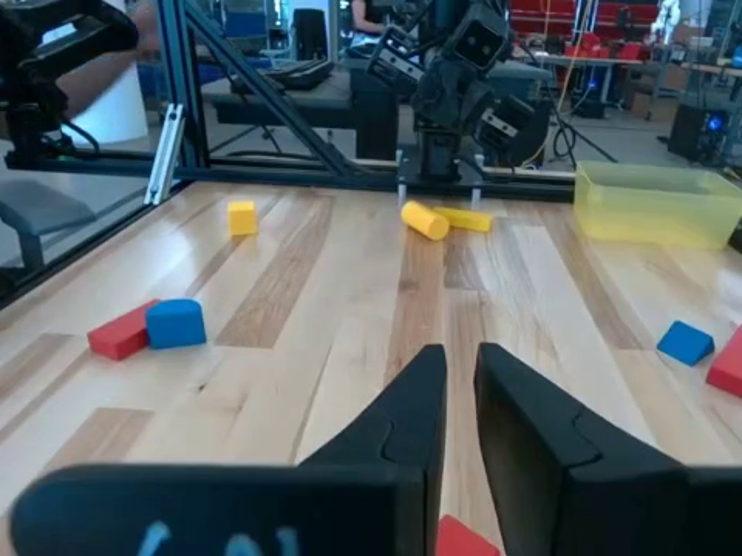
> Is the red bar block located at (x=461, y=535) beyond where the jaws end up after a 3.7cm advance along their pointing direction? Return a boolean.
True
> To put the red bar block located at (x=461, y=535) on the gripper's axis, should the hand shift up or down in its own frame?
Down
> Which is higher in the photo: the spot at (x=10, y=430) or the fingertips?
The fingertips
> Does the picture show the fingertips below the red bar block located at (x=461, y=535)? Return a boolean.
False
